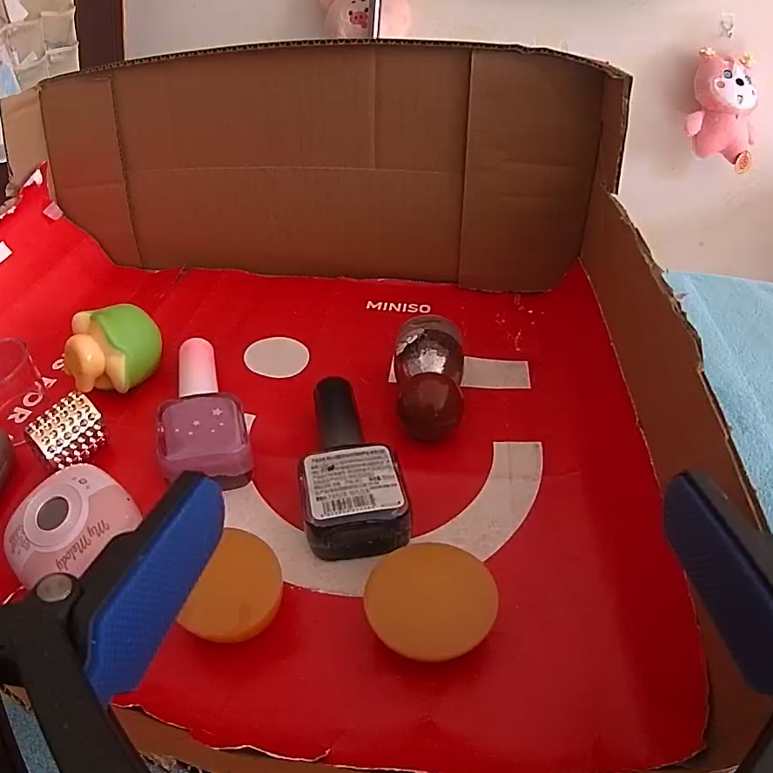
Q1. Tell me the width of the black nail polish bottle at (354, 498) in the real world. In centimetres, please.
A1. About 3.2 cm

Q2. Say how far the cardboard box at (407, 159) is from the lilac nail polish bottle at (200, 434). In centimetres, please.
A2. About 17.3 cm

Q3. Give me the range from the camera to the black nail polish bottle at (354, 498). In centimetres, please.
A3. About 15.6 cm

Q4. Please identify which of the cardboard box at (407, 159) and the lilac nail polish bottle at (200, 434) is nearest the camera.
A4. The lilac nail polish bottle

